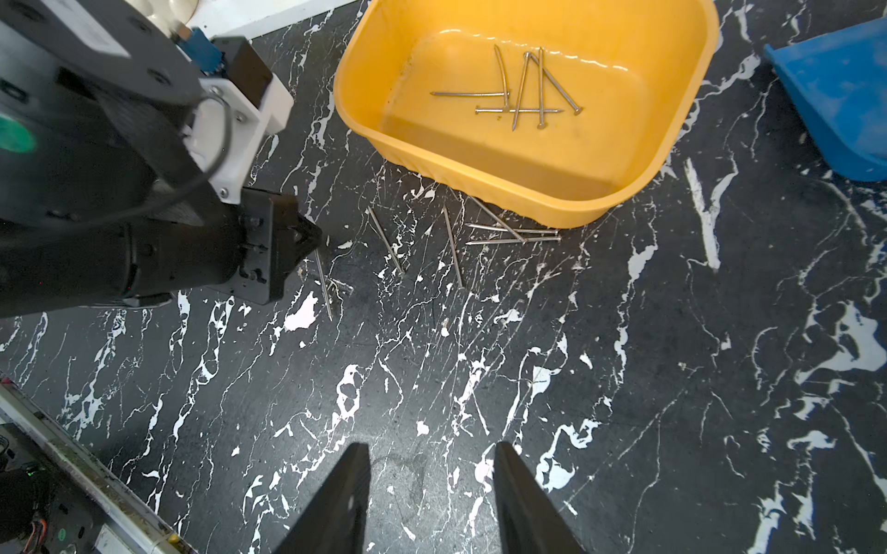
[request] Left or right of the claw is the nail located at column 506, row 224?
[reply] Right.
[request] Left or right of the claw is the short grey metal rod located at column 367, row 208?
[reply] Left.
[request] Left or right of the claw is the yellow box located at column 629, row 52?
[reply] Right.
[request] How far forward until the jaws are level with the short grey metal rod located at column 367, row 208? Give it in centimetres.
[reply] About 23.4 cm.
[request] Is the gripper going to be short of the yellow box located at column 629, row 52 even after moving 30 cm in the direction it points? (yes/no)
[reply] No.
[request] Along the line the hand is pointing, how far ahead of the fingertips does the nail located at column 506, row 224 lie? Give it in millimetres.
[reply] About 192 mm.
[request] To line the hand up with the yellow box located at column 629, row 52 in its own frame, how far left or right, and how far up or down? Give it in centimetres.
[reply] 15.3 cm right / 12.8 cm up.
